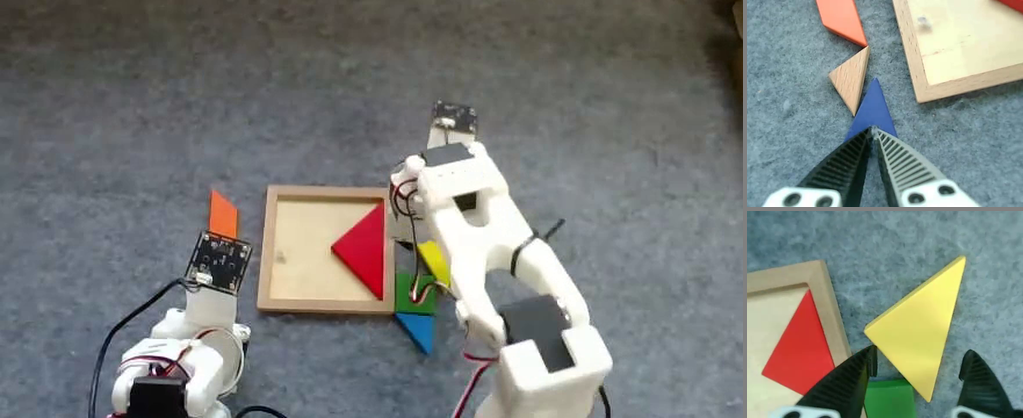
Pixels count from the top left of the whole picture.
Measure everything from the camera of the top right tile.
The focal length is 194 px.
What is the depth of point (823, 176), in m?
0.085
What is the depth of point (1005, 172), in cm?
12.3
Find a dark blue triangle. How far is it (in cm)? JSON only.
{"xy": [873, 109], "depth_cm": 12.7}
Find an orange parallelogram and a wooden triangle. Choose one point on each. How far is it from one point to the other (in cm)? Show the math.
Orange parallelogram: pixel (840, 17), depth ~ 13.4 cm
Wooden triangle: pixel (850, 82), depth ~ 13.1 cm
Difference in the image plane ~ 4.5 cm
Depth difference = 13.4 - 13.1 = 0.3 cm
Straight-line distance = sqrt(difference in the image plane**2 + depth difference**2) = sqrt(4.5**2 + 0.3**2) = 4.5 cm
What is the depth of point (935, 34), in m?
0.132
